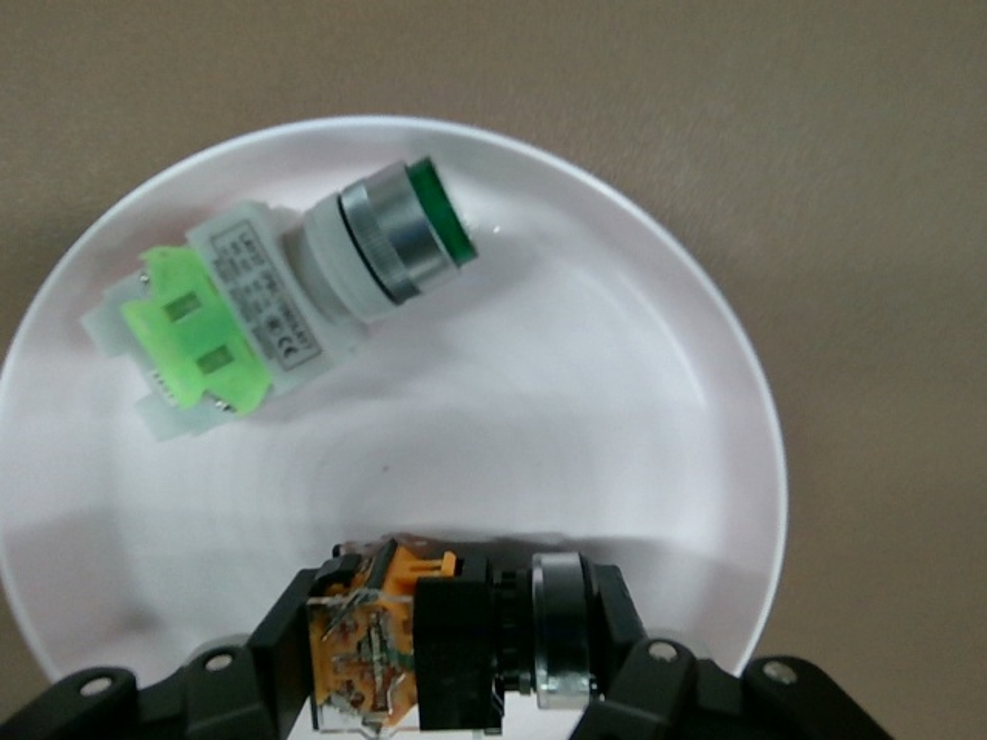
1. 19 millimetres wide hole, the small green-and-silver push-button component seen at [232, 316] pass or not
no
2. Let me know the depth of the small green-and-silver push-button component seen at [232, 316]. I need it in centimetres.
11.8 centimetres
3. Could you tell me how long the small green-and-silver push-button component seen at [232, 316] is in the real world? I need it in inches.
2.9 inches
